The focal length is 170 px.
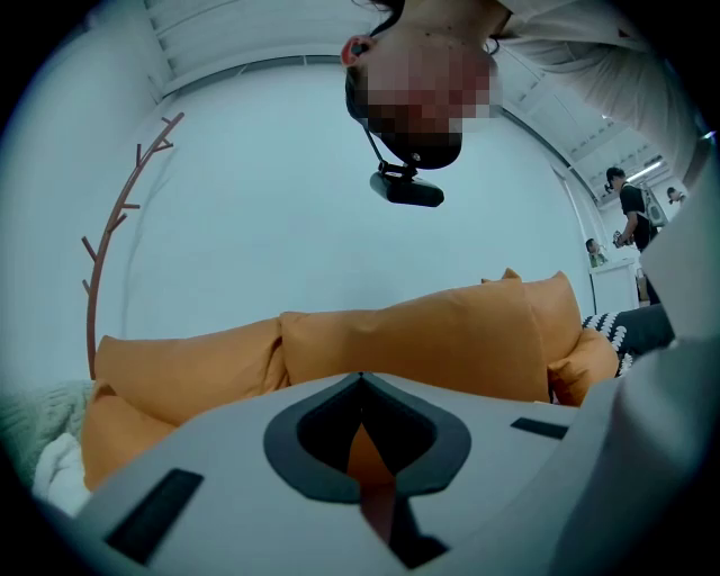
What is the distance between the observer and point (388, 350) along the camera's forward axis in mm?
236

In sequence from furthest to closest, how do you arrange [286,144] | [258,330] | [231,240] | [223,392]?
1. [286,144]
2. [231,240]
3. [258,330]
4. [223,392]

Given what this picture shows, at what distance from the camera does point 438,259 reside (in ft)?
1.723

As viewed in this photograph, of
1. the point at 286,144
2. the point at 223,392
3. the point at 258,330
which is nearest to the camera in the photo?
the point at 223,392

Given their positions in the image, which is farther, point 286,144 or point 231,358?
point 286,144

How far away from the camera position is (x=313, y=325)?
288 millimetres

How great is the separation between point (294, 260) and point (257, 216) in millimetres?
201

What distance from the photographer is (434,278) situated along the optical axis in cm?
51.3

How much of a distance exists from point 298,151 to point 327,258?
472 millimetres

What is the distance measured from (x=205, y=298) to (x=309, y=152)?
0.629 meters

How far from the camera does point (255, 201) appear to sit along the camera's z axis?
470mm

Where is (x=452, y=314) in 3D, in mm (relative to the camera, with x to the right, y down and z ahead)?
(148, 41, 249)

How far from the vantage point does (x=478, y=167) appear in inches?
26.87

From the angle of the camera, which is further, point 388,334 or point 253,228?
point 253,228

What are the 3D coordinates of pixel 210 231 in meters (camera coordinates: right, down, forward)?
(-0.486, -0.188, 0.433)

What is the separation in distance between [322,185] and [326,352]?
52.5 centimetres

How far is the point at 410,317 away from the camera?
0.256 metres

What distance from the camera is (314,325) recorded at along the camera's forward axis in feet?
0.945

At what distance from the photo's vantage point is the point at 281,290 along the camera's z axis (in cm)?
44.0

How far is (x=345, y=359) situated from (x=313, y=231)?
1.253 feet

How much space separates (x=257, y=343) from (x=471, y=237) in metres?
0.745

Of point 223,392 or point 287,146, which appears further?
point 287,146

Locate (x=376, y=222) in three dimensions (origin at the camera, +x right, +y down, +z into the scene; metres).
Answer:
(0.052, -0.211, 0.514)
